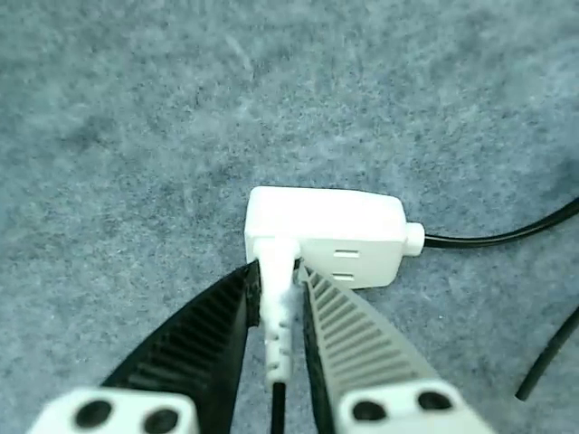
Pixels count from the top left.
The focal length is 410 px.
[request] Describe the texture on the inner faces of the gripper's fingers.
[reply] parallel ridges
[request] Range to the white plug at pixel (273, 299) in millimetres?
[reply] 127mm.
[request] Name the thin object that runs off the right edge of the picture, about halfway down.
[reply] a black cord
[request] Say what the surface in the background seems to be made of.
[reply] It seems to be made of a soft, felt-like fabric.
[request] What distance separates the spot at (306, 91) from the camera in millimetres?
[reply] Its depth is about 196mm.
